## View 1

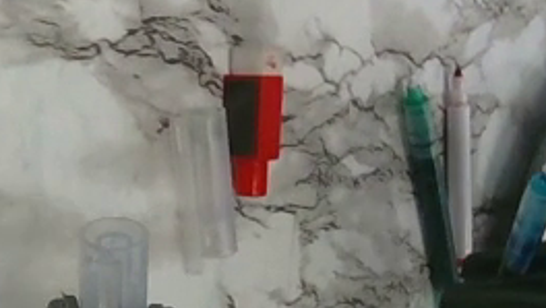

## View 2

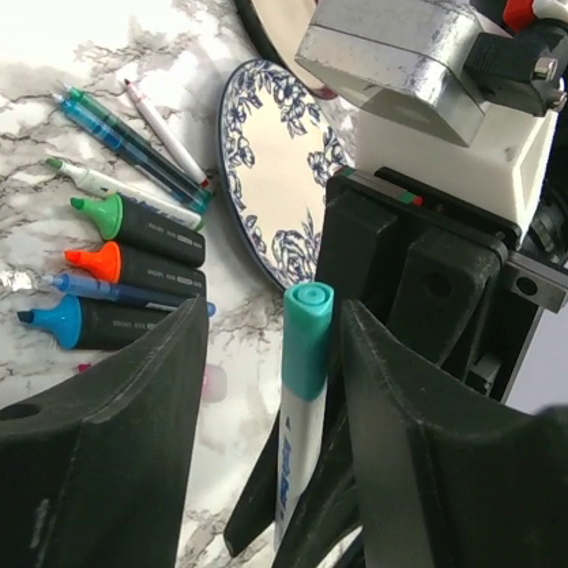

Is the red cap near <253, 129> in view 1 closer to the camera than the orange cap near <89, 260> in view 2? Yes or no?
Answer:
yes
